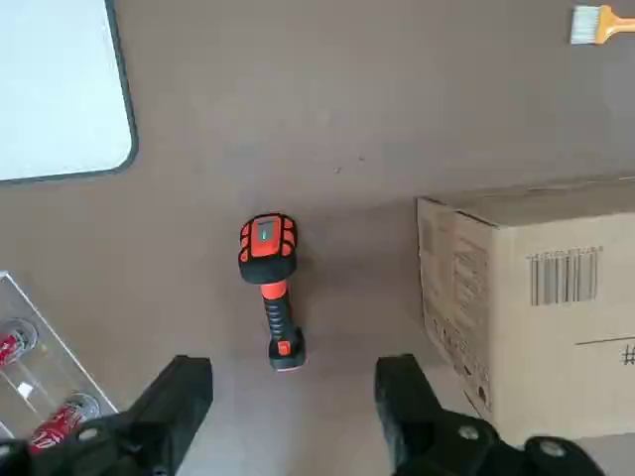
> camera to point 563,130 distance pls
It's roughly 506 mm from the lens.
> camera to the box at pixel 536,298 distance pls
It's roughly 307 mm from the lens.
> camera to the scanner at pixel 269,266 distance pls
It's roughly 439 mm from the lens.
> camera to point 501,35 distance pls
It's roughly 477 mm from the lens.
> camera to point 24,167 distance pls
It's roughly 496 mm from the lens.
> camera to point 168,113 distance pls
It's roughly 488 mm from the lens.
